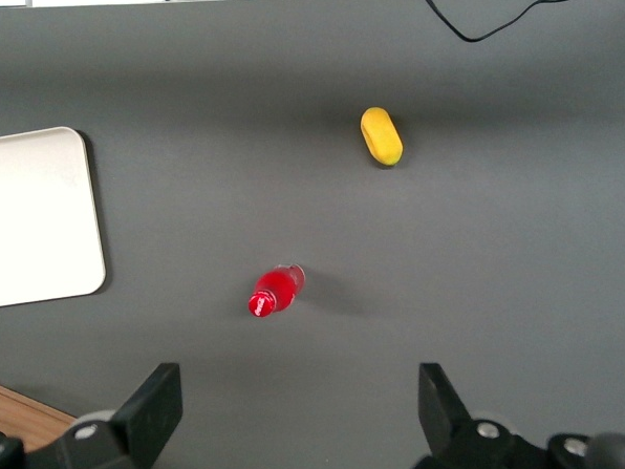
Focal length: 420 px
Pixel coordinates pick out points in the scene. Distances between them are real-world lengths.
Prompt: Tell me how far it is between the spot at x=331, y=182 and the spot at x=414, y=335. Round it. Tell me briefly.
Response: Somewhere around 10 inches.

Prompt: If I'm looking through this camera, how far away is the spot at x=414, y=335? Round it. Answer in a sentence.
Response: The camera is 25 inches from the spot at x=414, y=335.

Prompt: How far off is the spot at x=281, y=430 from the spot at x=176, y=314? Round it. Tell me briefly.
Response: roughly 10 inches

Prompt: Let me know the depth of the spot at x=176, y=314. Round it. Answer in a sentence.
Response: It's roughly 27 inches from the lens.

